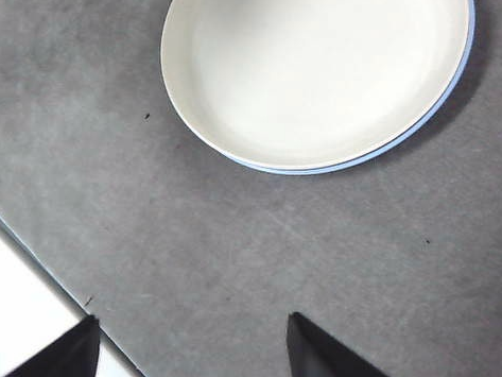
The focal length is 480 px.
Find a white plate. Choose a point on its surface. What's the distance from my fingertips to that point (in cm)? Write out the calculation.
Where the fingertips would meet: pixel (195, 330), depth ≈ 12.3 cm
White plate: pixel (303, 67), depth ≈ 34.8 cm
Forward = object depth - fingertip depth = 34.8 - 12.3 = 22.5 cm
Right of the fingertips ≈ 7.9 cm
Down from the fingertips ≈ -13.7 cm
Total distance = √(forward² + right² + down²) = √(22.5² + 7.9² + (-13.7)²) = 27.5 cm
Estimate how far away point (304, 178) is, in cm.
33.5
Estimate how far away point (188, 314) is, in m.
0.340
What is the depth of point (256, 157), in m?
0.330
